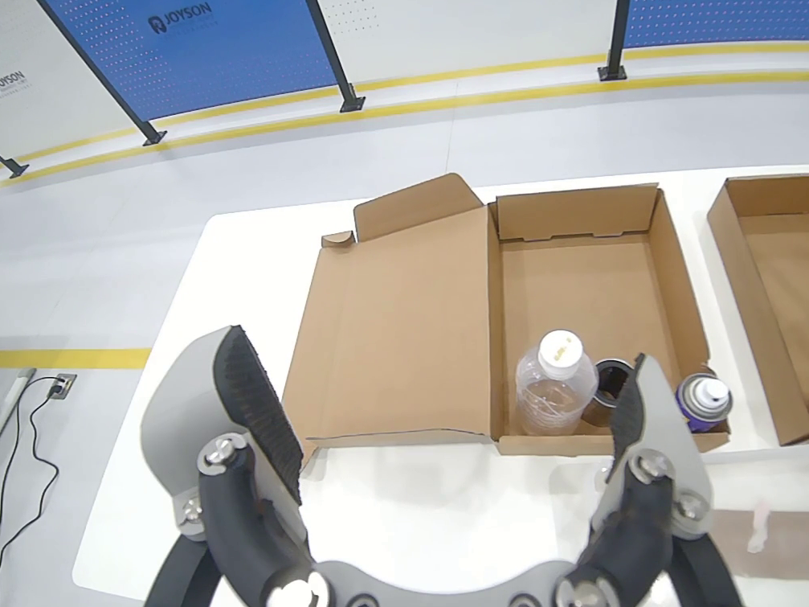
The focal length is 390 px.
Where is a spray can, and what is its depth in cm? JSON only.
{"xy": [704, 399], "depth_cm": 31.5}
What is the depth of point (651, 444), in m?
0.09
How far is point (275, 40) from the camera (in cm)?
201.0
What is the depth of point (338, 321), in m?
0.52
